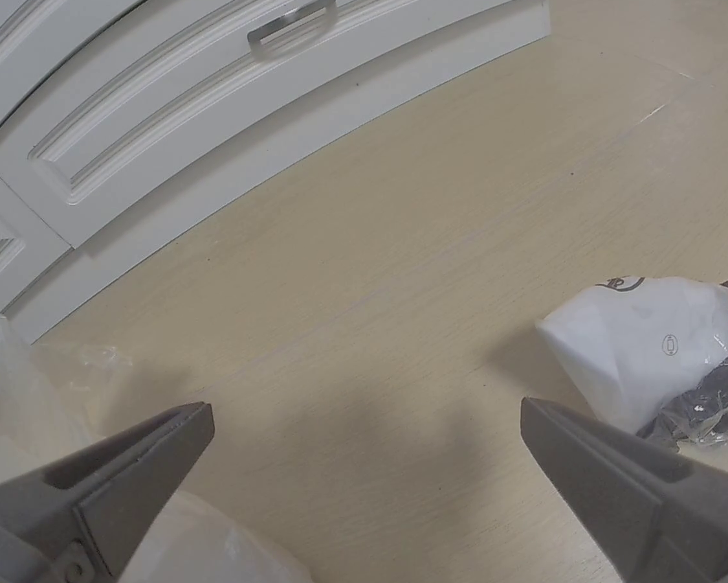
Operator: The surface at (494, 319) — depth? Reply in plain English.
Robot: Approximately 21.8 cm.
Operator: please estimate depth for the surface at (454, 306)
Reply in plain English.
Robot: I'd say 23.5 cm.
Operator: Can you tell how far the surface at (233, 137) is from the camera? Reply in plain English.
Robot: It's 36.3 cm away.
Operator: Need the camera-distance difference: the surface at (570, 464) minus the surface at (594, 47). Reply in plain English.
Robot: Close to -27.9 cm.
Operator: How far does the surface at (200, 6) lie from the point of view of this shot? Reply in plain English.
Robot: Depth: 24.1 cm.
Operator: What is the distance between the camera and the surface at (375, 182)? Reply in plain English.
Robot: 34.3 cm from the camera.
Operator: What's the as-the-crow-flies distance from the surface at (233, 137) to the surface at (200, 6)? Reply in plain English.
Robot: The distance is about 15.6 cm.
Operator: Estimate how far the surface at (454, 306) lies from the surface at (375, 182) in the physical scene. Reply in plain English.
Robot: Around 17.4 cm, point to point.
